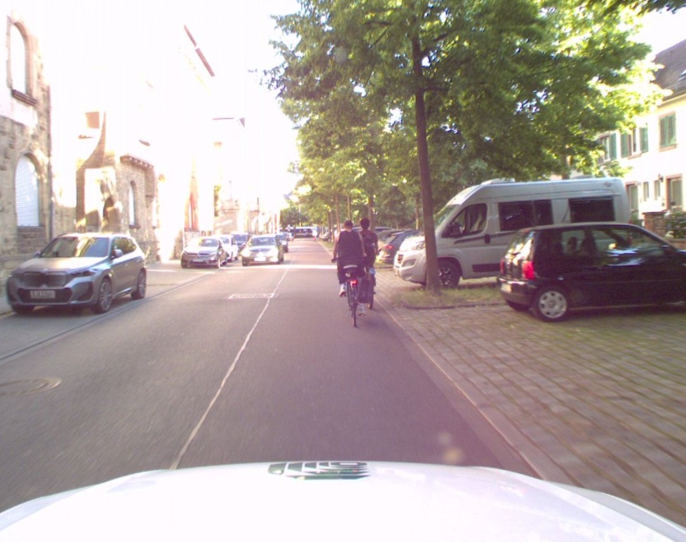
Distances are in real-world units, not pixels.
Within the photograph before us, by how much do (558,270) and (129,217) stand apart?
849 inches

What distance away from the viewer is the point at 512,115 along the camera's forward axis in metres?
11.4

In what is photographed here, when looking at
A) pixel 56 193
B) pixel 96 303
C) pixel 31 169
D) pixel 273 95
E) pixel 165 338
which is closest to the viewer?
pixel 165 338

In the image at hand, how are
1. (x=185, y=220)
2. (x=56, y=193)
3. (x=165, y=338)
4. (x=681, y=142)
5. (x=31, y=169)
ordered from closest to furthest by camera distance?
(x=165, y=338)
(x=31, y=169)
(x=56, y=193)
(x=681, y=142)
(x=185, y=220)

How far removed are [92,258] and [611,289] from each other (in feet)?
31.4

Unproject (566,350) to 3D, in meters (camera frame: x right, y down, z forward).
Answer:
(2.53, 0.88, 7.22)

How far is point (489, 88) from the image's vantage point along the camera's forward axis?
11.9 m

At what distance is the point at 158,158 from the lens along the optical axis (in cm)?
3028

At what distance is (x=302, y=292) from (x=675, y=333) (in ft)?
28.2

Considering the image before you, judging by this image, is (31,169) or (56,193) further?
(56,193)

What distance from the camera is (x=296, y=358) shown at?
24.5 feet

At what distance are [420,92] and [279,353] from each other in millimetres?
6793

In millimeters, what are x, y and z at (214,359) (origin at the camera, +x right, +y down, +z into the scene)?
(-1565, 1037, 7290)

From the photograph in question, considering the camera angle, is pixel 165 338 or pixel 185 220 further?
pixel 185 220

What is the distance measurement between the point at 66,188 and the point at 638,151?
85.6 feet

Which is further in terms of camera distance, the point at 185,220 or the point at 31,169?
the point at 185,220

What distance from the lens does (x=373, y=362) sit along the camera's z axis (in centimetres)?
710

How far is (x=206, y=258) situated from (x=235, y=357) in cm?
2090

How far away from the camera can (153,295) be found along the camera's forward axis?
50.6ft

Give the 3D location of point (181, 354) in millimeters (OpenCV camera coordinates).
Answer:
(-2070, 1036, 7663)

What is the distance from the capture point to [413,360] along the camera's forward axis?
23.7 feet

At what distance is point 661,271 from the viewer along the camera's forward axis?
9.34 m

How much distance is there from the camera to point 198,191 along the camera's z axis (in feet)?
144
